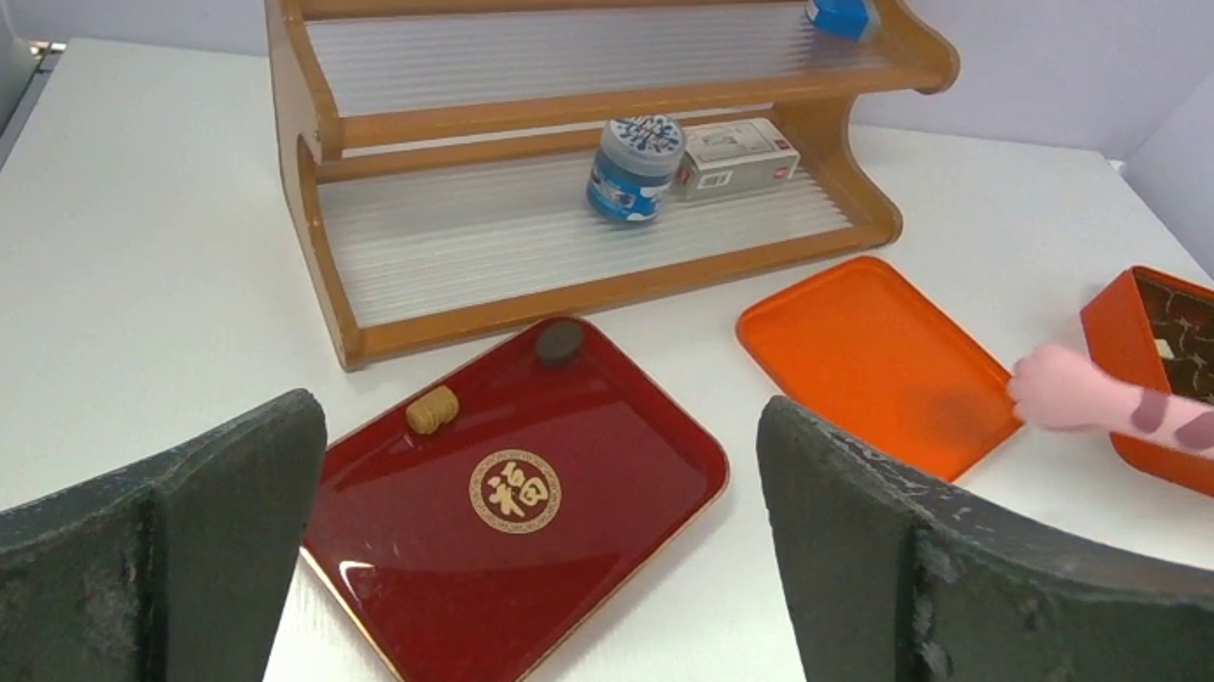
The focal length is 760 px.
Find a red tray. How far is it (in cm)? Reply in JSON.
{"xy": [464, 583], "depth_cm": 41.6}
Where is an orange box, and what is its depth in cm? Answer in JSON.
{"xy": [1179, 340], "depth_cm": 62.1}
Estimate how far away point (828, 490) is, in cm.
10.8
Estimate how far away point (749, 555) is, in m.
0.466
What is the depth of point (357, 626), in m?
0.379
